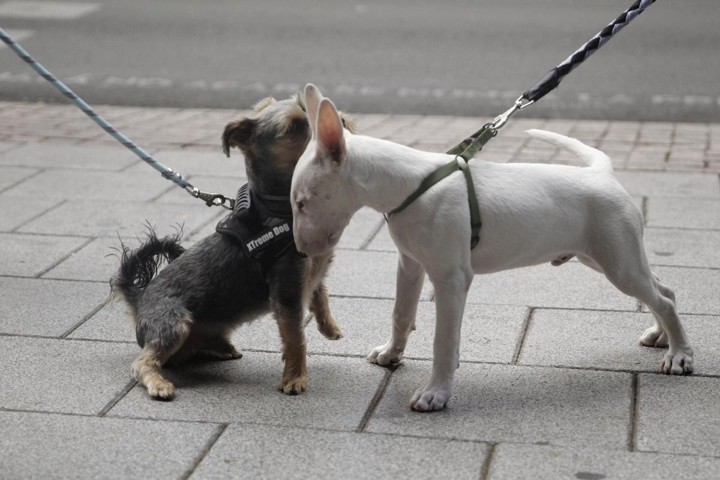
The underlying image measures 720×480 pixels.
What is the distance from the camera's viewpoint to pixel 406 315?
404 cm

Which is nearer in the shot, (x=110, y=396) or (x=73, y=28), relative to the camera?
(x=110, y=396)

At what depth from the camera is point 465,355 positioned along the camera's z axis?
4238 mm

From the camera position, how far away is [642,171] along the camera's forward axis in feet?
23.2

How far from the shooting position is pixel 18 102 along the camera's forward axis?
9.69 metres

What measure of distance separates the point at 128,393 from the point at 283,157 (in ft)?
3.86

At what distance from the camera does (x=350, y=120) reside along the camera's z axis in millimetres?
3994

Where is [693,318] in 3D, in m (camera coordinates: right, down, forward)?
(1.61, 0.38, 4.55)

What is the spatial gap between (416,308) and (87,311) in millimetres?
1795

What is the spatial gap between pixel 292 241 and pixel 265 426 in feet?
2.55

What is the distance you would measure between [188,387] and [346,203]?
1131mm

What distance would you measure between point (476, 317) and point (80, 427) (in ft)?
6.50

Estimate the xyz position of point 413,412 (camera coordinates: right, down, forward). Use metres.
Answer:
(0.21, 0.68, 3.71)

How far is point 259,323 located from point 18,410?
1.33 m

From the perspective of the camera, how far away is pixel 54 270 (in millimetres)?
5352

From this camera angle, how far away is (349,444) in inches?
136

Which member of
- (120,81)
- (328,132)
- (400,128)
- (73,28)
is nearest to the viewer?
(328,132)

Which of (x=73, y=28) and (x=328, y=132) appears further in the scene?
(x=73, y=28)

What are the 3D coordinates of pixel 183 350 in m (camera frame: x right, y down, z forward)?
(-0.78, 0.49, 4.20)

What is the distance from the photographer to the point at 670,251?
5520mm

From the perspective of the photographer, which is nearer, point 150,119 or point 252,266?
point 252,266

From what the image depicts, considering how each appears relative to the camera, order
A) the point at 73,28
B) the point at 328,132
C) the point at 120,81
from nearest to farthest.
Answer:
the point at 328,132, the point at 120,81, the point at 73,28

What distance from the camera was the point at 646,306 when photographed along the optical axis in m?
4.29
